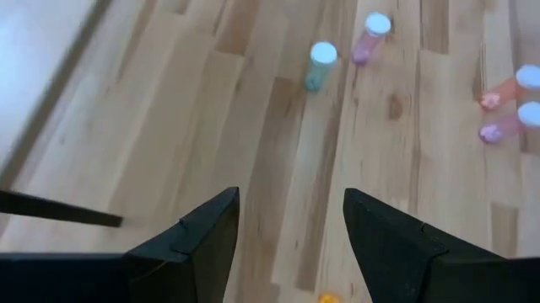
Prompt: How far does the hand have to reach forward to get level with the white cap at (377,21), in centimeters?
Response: about 22.7 cm

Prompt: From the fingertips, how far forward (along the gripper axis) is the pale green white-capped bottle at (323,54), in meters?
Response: about 0.198 m

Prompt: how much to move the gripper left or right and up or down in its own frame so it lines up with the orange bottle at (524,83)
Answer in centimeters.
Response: 25.8 cm to the right, then 2.7 cm up

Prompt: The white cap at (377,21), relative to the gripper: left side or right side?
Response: right

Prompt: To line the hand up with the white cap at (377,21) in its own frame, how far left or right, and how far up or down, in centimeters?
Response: 10.2 cm to the right, then 9.0 cm up

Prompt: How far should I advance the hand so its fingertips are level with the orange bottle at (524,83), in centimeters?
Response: about 20.1 cm

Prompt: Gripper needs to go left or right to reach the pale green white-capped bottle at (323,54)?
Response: right

